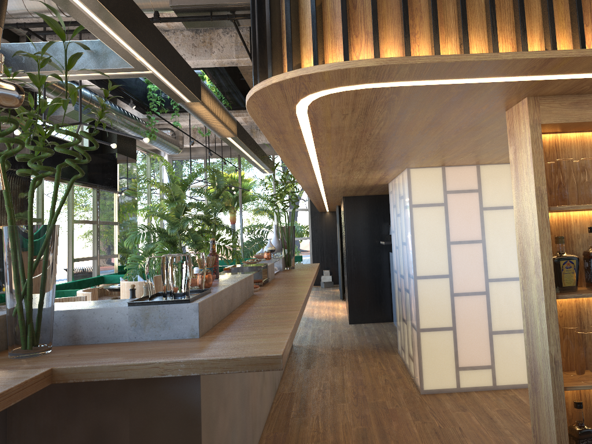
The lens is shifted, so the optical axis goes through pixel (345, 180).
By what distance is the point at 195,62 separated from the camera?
733 cm

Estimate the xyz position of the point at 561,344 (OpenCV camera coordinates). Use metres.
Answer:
(1.00, 0.75, 2.35)

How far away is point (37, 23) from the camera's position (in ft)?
13.8

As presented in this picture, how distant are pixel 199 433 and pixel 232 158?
12872 mm

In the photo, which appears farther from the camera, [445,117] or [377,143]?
[377,143]

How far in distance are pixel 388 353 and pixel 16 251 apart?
4813 mm

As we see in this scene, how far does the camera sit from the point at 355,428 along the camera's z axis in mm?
3860

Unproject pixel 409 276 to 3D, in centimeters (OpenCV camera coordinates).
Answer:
(62, 91, 490)

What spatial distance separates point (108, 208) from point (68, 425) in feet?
29.0

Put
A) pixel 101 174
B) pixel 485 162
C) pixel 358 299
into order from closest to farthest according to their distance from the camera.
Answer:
1. pixel 485 162
2. pixel 358 299
3. pixel 101 174

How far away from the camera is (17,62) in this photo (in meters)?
2.46

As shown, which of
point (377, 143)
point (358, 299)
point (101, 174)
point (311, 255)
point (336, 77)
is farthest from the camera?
point (311, 255)

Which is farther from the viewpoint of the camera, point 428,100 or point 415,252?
point 415,252

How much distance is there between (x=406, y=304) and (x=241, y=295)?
2390 mm

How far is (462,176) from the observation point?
15.6ft

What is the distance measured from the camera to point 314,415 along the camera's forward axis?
416 centimetres

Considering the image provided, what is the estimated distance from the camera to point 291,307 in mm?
3021

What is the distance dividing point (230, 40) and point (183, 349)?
5998 mm

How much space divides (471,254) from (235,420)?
2604 mm

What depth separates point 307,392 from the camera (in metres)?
4.77

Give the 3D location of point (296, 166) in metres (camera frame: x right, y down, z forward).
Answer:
(-0.40, -0.12, 4.24)

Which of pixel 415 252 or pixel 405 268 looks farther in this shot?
pixel 405 268

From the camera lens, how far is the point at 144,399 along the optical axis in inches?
87.1
